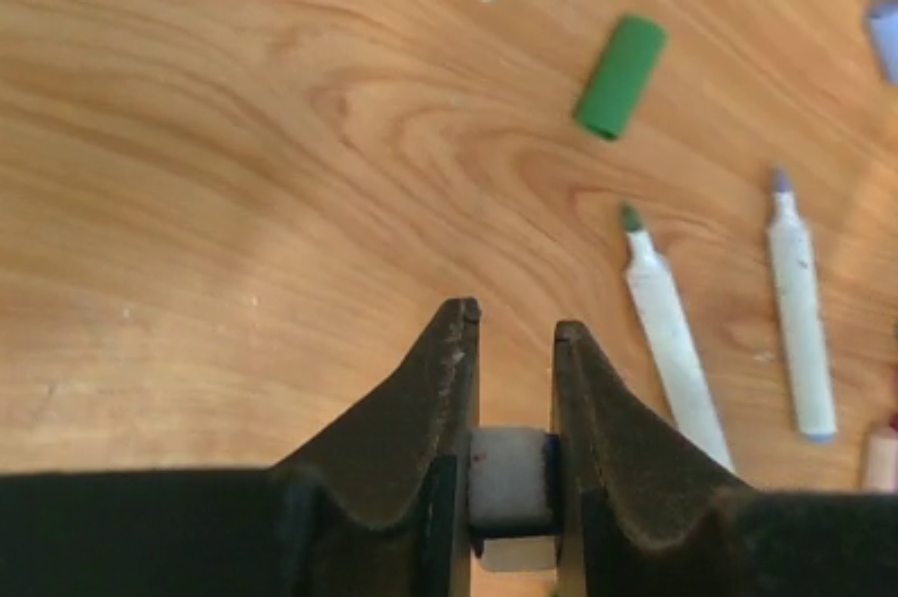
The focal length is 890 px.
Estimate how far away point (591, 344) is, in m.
0.126
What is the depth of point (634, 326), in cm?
25.7
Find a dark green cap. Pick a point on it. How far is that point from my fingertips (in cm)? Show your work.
Where the fingertips would meet: pixel (518, 333), depth ≈ 14.9 cm
Dark green cap: pixel (623, 78), depth ≈ 22.1 cm
Ahead = object depth - fingertip depth = 22.1 - 14.9 = 7.2 cm
Right of the fingertips ≈ 2.6 cm
Down from the fingertips ≈ -5.5 cm
Distance = sqrt(ahead^2 + right^2 + down^2) = sqrt(7.2^2 + 2.6^2 + (-5.5)^2) = 9.4 cm
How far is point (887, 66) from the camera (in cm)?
29.9
